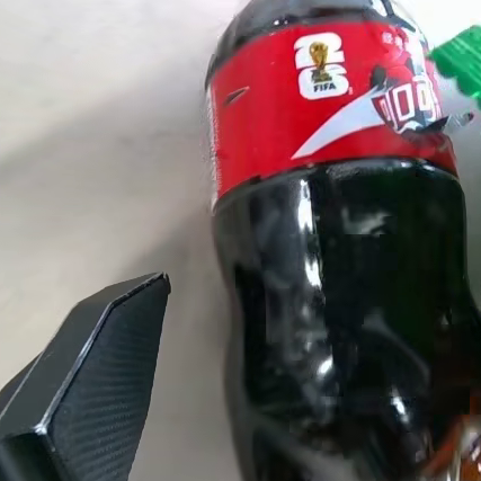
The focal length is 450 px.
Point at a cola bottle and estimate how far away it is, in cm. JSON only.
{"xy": [346, 297], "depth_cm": 7.7}
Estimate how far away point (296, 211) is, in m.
0.080
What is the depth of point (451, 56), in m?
0.085
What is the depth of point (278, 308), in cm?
8.0
